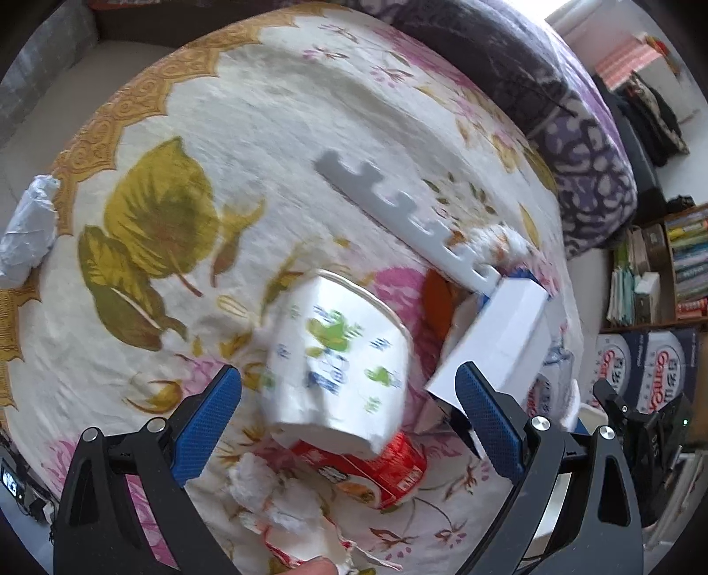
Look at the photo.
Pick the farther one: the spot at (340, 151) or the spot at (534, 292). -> the spot at (340, 151)
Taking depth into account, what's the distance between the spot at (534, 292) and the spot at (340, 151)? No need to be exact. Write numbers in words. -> seven inches
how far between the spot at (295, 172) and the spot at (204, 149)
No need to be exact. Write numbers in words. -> three inches
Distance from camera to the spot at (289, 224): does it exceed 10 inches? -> nope
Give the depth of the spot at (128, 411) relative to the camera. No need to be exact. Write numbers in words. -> five inches
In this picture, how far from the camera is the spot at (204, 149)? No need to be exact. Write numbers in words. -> six inches
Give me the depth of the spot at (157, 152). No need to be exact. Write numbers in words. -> six inches
